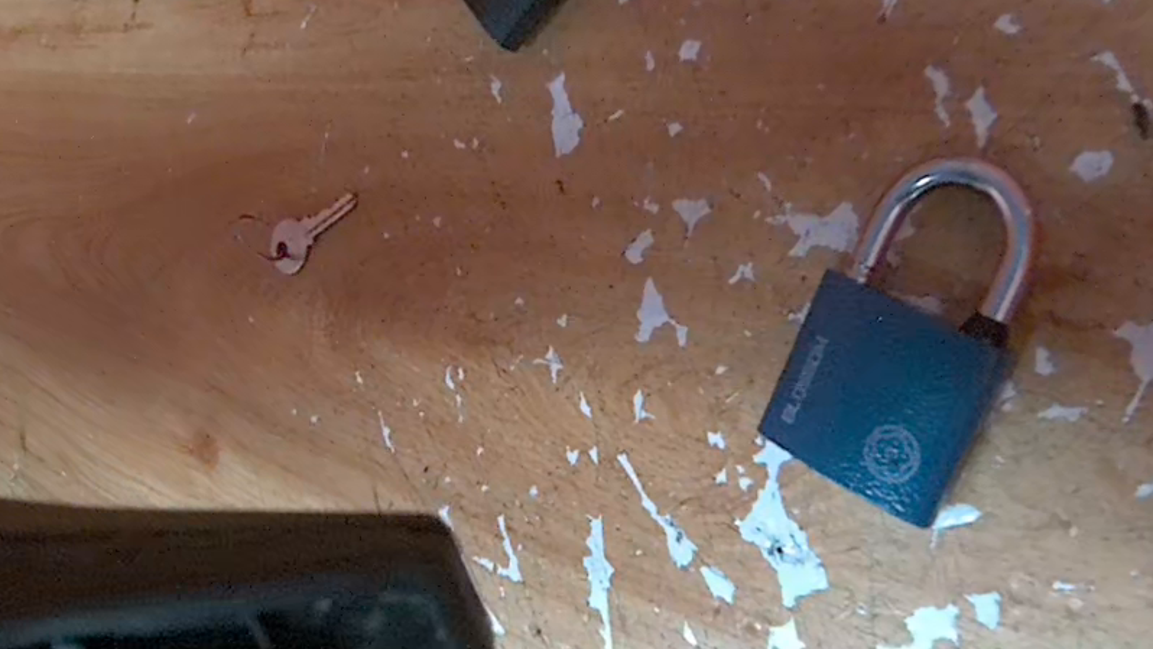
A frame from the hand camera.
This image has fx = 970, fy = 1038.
Question: Claim one: the shackle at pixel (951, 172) sits left of the key at pixel (296, 233). Claim two: the shackle sits right of the key at pixel (296, 233). Which claim is true, the second claim or the first claim?
(a) the second claim
(b) the first claim
Answer: a

Question: If the dark padlock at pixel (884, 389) stays put and the key at pixel (296, 233) is nudged sideways toward it, is the key at pixel (296, 233) nudged right or left?
(a) right
(b) left
Answer: a

Question: Suppose the dark padlock moved straight down the image without any sideways drift. Would it end up in the right half of the frame?
(a) no
(b) yes
Answer: b

